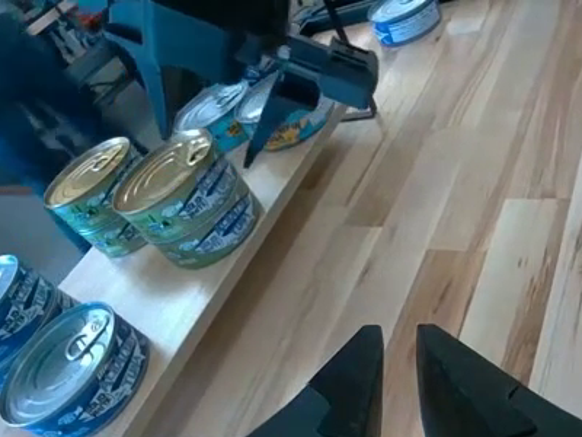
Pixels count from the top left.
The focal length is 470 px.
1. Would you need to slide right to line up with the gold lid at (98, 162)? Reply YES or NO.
NO.
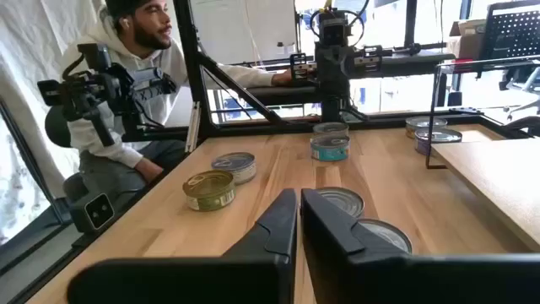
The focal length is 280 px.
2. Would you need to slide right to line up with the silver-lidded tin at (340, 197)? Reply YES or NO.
YES.
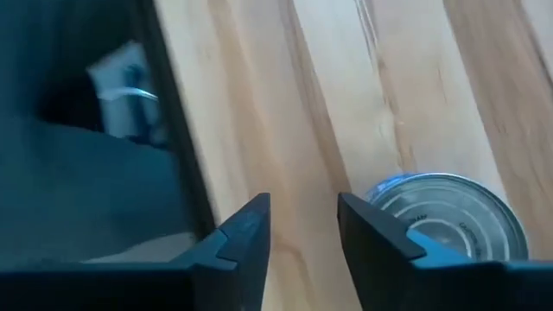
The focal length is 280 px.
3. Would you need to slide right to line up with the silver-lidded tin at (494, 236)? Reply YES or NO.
YES.
